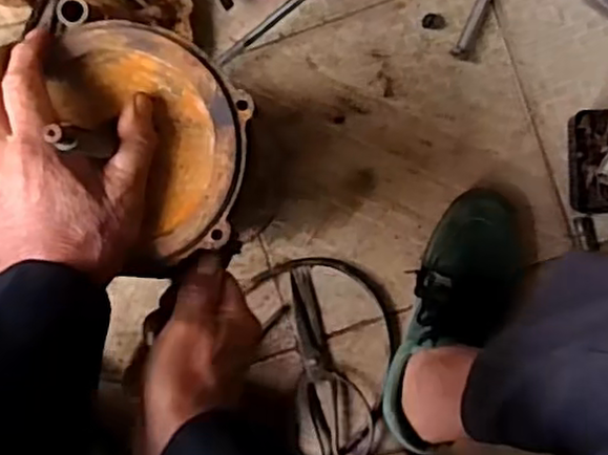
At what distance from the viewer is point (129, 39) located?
44.8cm

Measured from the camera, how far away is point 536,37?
0.731 m

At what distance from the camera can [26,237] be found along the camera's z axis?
41.5 cm

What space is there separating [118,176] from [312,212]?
353 millimetres

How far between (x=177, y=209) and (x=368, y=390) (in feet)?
1.260

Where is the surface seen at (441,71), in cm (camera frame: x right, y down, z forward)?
(14.4, -16.3, 74.0)

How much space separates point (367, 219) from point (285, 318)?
13.7 centimetres

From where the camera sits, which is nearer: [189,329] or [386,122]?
[189,329]

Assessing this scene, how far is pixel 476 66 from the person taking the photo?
2.420 ft

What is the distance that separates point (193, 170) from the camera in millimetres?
444

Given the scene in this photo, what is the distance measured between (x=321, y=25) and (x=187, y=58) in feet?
1.117

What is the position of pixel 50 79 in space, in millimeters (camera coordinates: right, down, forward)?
(-156, -92, 452)

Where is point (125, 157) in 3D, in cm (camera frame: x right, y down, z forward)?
(-10.4, -4.1, 42.7)

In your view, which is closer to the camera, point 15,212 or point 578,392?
point 15,212

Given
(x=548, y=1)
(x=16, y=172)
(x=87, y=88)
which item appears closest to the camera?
(x=16, y=172)

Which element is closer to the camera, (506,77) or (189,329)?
(189,329)

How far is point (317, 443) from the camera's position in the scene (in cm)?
75.7

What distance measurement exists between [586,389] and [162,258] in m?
0.282

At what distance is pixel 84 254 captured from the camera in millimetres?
414

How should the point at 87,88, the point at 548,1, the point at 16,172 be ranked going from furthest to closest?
the point at 548,1 → the point at 87,88 → the point at 16,172

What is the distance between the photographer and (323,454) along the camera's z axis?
756 millimetres

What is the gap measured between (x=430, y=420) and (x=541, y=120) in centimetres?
33.2

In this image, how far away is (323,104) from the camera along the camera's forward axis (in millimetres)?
751
